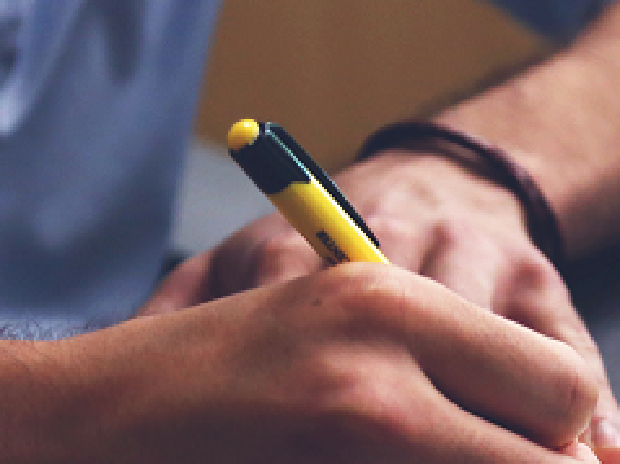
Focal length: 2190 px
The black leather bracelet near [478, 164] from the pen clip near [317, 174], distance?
~17.8 centimetres
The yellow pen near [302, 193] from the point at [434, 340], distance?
~5.1 centimetres
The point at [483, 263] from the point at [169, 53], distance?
~27.9 centimetres
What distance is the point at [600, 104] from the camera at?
~73.5 centimetres
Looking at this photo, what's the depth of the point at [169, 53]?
~86.1 centimetres
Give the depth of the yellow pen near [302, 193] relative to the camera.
~51.5 centimetres
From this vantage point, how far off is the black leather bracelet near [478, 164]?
~69.2 centimetres
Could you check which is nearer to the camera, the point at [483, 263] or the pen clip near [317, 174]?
the pen clip near [317, 174]
